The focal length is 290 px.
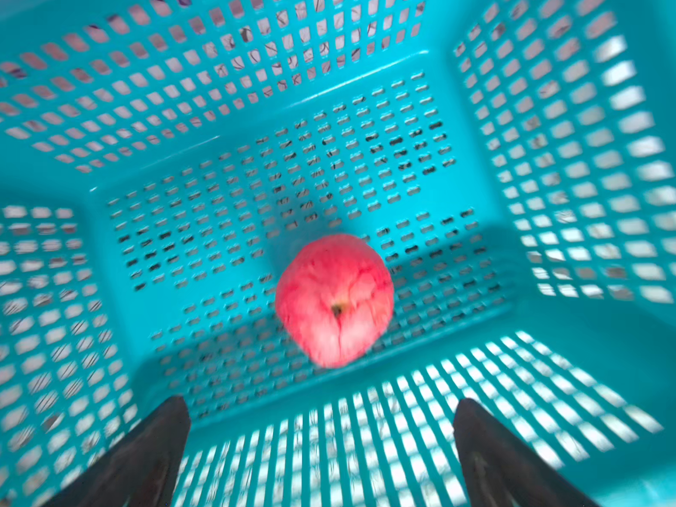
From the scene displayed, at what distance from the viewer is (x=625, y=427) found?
0.127 meters

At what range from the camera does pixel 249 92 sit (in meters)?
0.183

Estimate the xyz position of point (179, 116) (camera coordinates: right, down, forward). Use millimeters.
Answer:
(-102, -82, 179)

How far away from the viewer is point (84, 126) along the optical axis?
0.521 feet

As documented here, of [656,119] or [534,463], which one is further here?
[656,119]

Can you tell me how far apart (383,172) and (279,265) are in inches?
3.90

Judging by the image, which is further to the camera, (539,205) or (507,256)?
(507,256)

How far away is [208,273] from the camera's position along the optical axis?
0.207 meters

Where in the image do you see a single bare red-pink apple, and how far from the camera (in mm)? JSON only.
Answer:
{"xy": [334, 300], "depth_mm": 144}

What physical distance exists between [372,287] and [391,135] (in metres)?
0.115

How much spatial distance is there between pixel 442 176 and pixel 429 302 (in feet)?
0.278

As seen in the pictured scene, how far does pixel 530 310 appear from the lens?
0.666 feet

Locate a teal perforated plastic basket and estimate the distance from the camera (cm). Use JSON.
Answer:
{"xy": [570, 175], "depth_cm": 15.9}

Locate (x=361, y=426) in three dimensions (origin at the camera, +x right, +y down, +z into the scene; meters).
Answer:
(0.013, 0.096, 0.173)

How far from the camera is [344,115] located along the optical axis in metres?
0.207

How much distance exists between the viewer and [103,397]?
0.178m

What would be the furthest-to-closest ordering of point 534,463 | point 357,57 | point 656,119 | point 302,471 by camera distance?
1. point 357,57
2. point 302,471
3. point 656,119
4. point 534,463

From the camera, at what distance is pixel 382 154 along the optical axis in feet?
0.685

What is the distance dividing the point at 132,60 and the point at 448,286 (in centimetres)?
22.5
